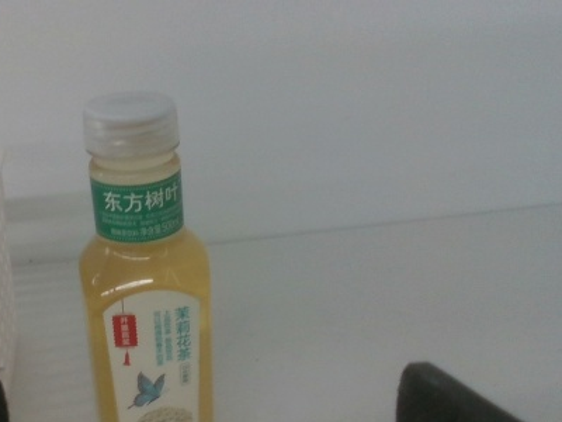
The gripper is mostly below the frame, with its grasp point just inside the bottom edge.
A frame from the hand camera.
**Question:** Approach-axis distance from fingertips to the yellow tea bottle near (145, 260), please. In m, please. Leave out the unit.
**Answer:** 0.157

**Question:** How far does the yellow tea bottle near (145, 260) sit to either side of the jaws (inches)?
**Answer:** left 0.8

